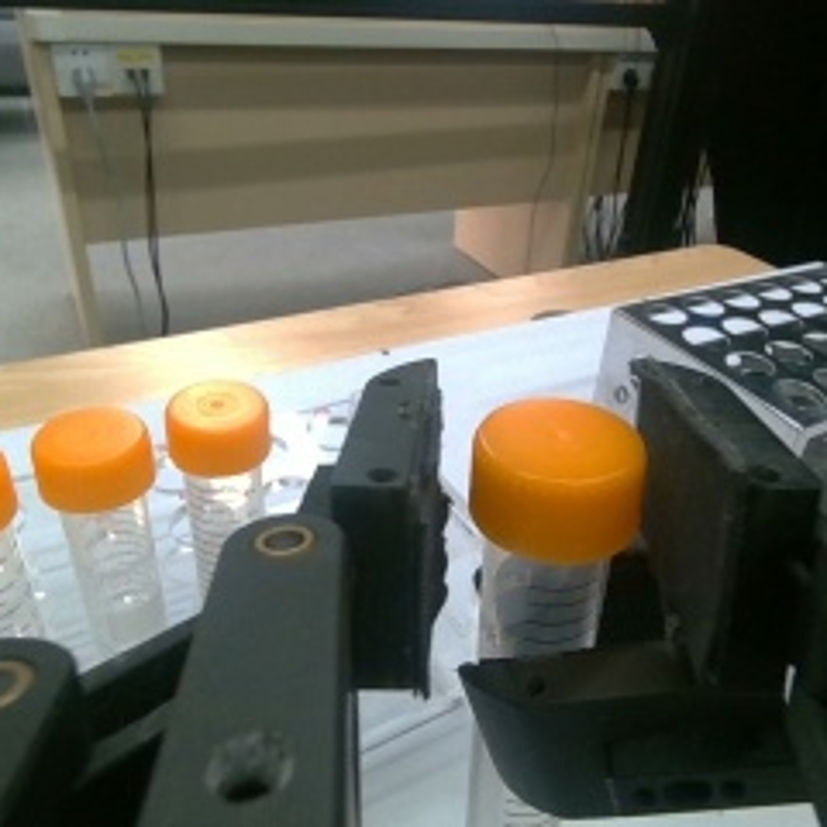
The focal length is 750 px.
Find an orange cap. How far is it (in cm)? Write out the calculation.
Position in the image: (556, 501)
Edge pixels: (473, 482), (642, 482)
Size in the image = 642 - 473 = 169 px
True size ≈ 2.2 cm
Distance from the camera = focal length · true size / size in the image = 750 · 2.2 / 169 = 9.8 cm
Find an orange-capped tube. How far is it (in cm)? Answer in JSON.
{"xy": [222, 439], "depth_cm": 14.8}
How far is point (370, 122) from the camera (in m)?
1.523
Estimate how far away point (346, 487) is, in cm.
7.7
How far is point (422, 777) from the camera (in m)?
0.217
